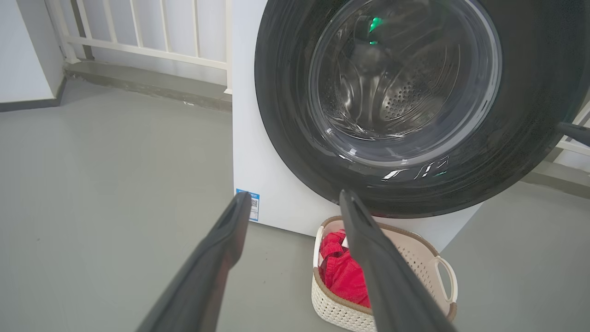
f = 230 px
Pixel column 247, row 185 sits 603 mm from the camera.
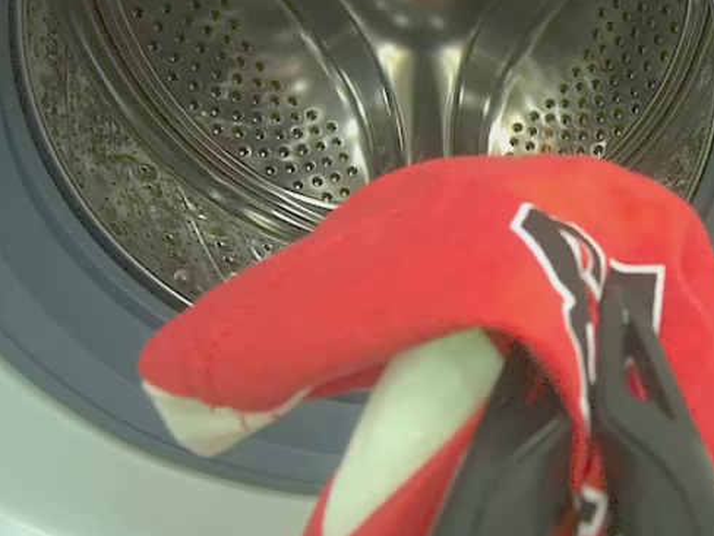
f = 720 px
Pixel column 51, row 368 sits 330 mm from the camera.
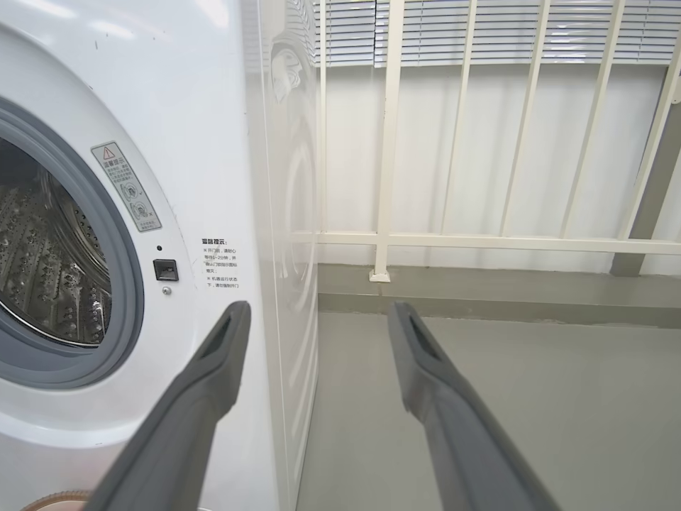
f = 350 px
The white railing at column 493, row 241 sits 1265 mm from the camera.
